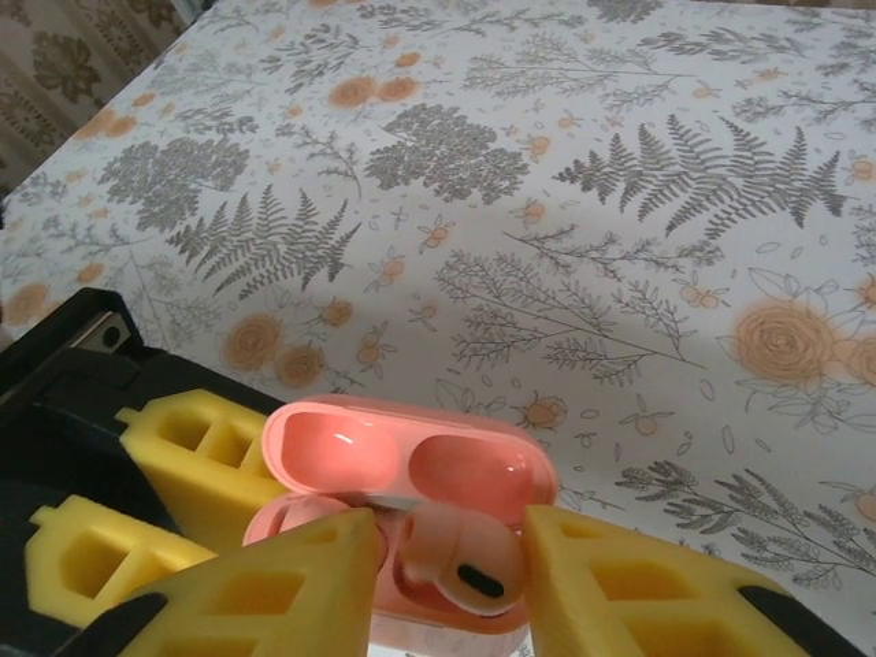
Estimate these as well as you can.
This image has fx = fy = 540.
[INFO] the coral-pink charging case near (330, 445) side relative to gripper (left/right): left
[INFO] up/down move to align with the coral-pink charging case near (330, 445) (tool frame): up 0.3 cm
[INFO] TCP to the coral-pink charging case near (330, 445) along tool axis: 2.1 cm
